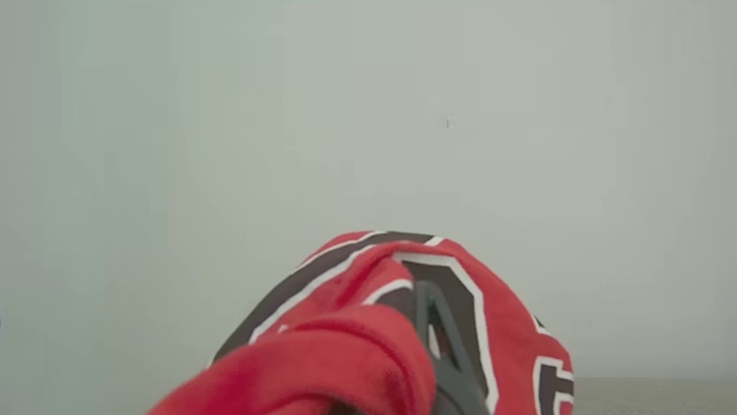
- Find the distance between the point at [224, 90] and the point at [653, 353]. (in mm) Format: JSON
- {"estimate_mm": 642}
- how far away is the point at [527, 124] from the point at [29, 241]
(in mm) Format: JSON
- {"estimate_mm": 687}
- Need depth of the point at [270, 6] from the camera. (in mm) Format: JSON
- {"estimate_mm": 579}
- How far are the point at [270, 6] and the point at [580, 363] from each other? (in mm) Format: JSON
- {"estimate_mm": 587}
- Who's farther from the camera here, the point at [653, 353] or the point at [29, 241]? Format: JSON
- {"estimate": "point at [29, 241]"}
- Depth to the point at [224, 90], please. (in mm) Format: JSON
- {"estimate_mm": 609}
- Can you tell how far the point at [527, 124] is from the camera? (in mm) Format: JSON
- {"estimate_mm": 553}
